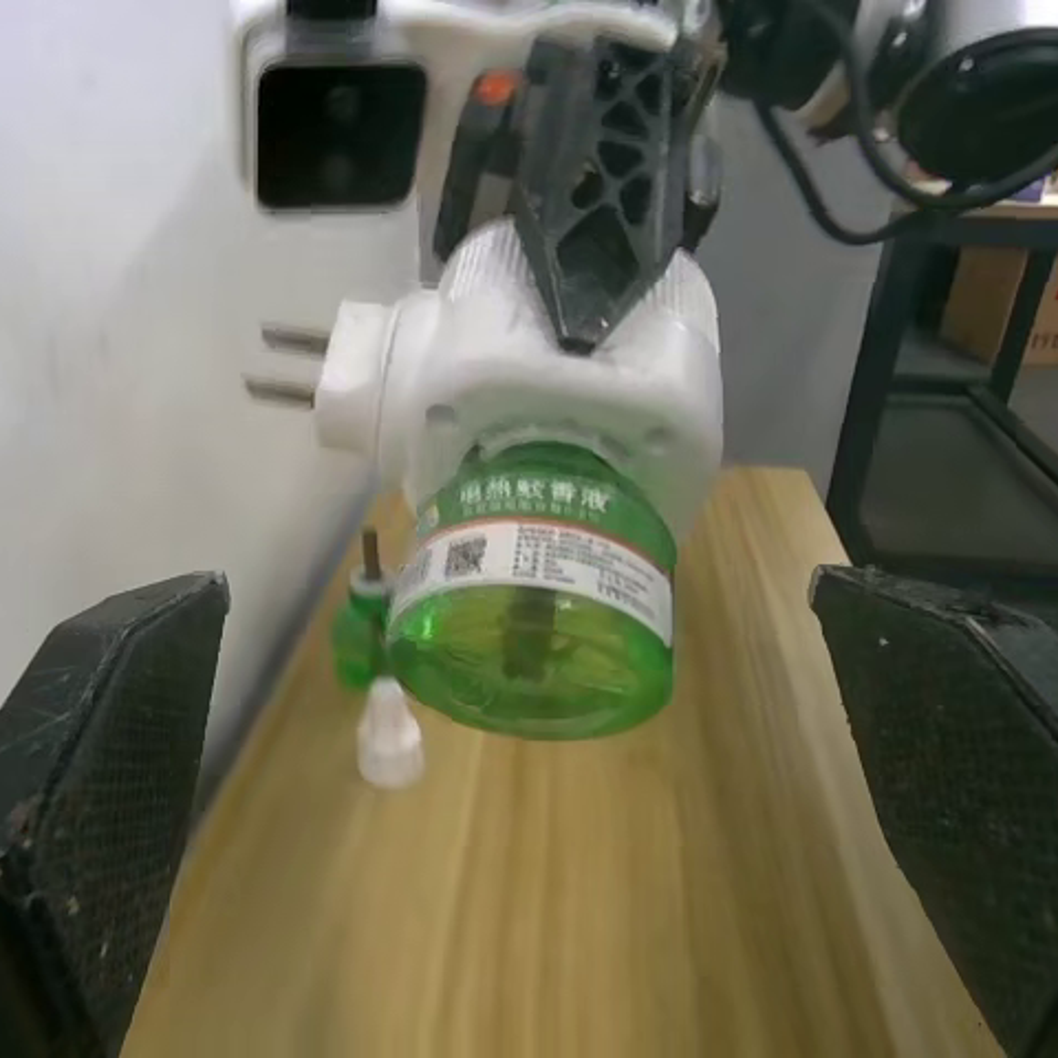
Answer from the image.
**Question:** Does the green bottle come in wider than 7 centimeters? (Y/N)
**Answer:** N

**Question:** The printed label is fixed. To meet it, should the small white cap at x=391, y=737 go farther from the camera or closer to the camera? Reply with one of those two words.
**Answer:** closer

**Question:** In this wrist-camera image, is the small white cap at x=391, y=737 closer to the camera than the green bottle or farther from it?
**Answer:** farther

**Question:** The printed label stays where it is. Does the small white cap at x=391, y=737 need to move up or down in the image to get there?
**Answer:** up

